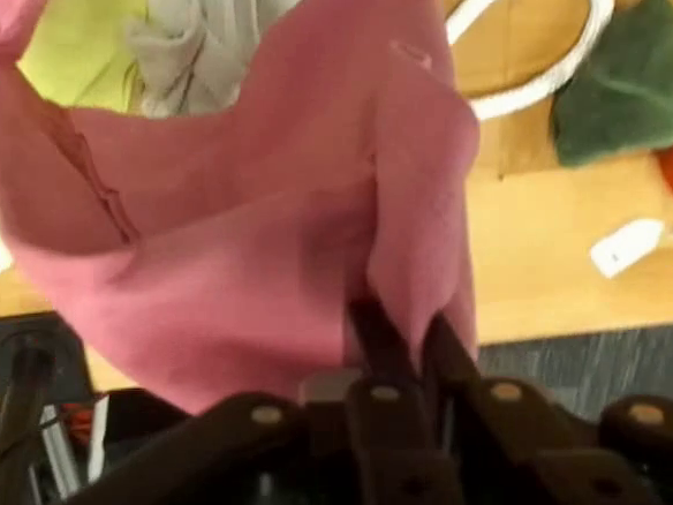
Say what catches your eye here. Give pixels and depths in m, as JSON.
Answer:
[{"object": "yellow cloth", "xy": [90, 0], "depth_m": 0.517}]

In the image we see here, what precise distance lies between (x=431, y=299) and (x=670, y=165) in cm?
53.6

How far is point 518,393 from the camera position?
13.2 centimetres

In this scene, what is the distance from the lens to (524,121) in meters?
0.622

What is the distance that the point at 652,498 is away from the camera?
0.101 meters

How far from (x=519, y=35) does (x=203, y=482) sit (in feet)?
1.746

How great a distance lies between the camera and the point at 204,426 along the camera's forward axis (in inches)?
4.58

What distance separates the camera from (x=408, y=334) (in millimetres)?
158

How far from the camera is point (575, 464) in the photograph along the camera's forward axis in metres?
0.107

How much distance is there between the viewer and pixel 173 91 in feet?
1.768

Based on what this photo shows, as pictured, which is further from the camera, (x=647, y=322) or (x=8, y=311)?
(x=647, y=322)

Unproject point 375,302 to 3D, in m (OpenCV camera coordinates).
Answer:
(0.007, 0.010, 0.165)

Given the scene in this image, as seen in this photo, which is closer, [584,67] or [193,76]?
[193,76]

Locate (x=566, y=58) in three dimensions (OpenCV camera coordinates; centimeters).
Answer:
(15.5, -13.3, 59.8)

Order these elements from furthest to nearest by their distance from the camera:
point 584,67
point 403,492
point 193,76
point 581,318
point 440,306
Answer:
point 581,318
point 584,67
point 193,76
point 440,306
point 403,492

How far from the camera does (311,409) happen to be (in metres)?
0.132

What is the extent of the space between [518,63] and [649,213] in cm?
17.4
